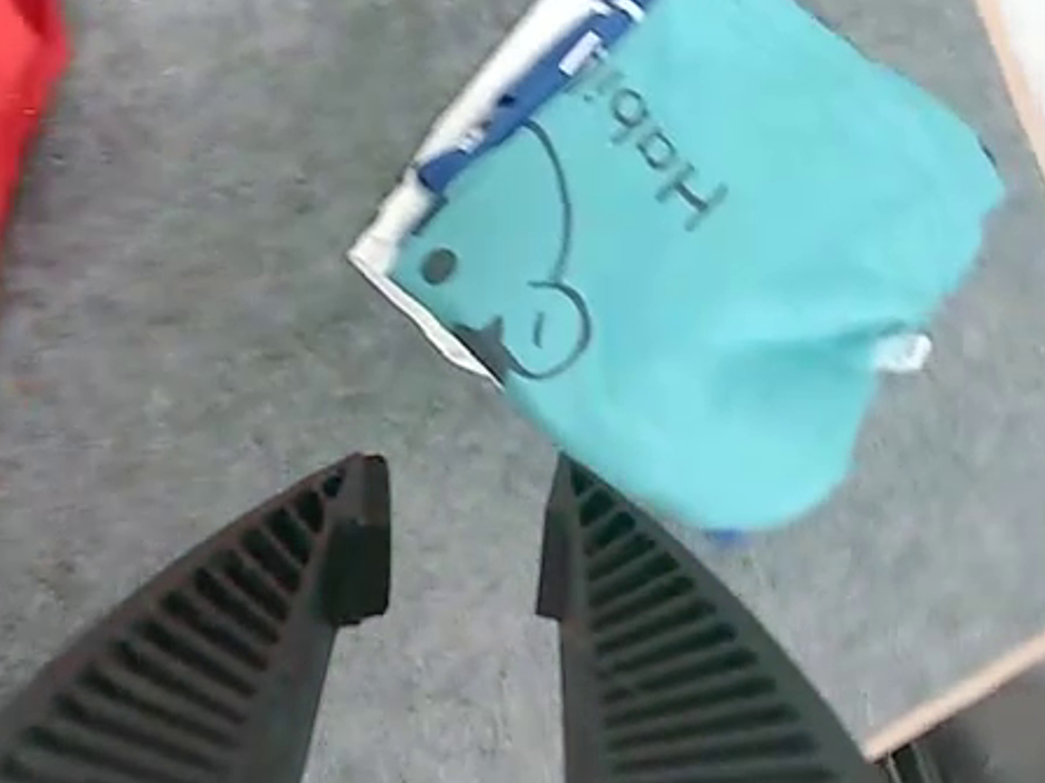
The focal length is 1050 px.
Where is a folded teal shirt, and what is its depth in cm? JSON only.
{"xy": [746, 316], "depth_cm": 31.6}
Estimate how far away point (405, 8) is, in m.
0.353
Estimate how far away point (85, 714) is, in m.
0.086
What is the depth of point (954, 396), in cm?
41.1
